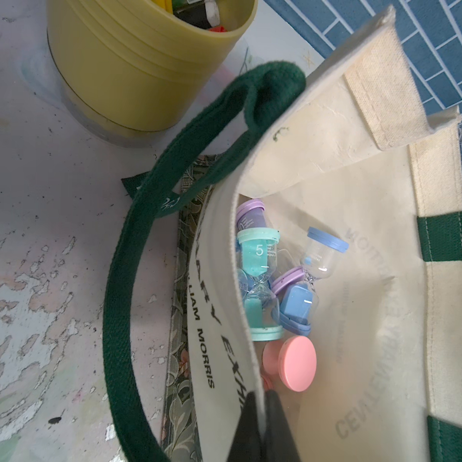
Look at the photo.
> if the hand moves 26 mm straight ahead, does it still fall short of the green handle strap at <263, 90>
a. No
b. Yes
b.
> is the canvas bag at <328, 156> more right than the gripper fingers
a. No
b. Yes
b.
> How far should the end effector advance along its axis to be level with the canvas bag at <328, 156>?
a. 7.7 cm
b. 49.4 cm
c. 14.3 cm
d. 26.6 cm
c.
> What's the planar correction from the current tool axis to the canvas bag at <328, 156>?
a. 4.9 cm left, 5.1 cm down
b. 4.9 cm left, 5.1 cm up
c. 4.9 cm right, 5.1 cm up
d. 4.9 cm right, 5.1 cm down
c.
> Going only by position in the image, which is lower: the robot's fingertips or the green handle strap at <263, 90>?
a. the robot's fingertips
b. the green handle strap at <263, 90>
a.
